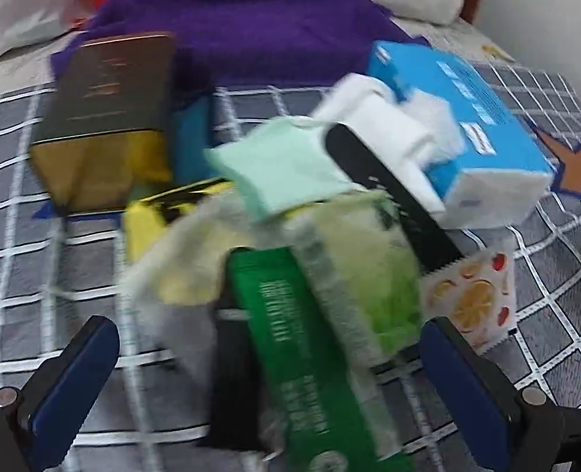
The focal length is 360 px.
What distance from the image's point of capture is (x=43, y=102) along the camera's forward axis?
233 mm

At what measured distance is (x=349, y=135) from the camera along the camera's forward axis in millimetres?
190

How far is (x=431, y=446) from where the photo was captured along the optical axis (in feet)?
0.468

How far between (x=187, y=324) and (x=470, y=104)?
0.708 ft

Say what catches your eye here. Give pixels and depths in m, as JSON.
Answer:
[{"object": "fruit-print pack", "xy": [475, 296], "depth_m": 0.158}, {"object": "mint cloth", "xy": [282, 167], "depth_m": 0.186}, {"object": "green sachet", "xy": [310, 372], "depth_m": 0.146}, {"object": "blue tissue pack", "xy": [462, 115], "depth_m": 0.199}, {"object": "green wipes pack", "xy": [351, 272], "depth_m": 0.145}, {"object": "dark gold tin", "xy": [106, 115], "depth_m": 0.158}]

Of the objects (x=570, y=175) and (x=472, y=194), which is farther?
(x=570, y=175)

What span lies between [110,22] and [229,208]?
304 mm

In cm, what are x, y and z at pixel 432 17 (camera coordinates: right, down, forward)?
(23.1, -34.1, 46.2)

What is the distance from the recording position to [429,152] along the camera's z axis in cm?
18.2

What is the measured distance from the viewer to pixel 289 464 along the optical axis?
0.133m

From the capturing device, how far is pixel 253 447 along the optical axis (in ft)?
0.440

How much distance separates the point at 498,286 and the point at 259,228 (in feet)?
0.414

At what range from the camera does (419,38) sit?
12.16 inches

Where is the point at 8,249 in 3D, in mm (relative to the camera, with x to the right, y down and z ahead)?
(-171, 11, 170)

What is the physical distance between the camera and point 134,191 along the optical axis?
18.9 cm

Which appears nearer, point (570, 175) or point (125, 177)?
point (125, 177)

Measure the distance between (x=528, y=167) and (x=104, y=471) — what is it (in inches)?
10.77

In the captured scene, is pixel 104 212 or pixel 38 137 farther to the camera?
pixel 104 212
